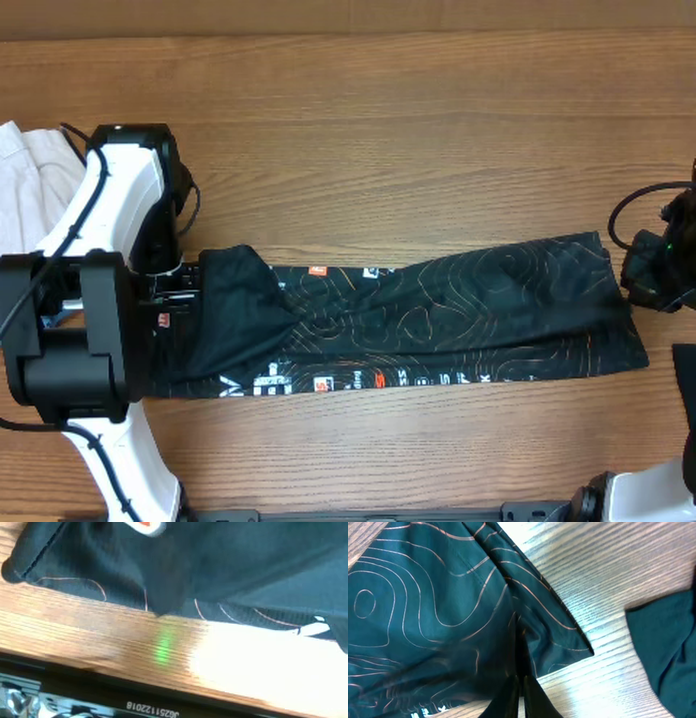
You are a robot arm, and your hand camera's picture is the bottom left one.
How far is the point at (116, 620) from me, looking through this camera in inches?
8.4 in

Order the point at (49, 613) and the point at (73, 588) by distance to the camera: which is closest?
the point at (73, 588)

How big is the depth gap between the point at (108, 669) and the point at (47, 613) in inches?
2.8 in

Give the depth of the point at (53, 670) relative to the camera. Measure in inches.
12.1 in

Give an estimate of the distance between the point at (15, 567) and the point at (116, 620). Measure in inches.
3.1 in

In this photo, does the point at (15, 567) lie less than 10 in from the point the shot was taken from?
yes

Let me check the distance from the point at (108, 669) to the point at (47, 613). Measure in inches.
3.5 in

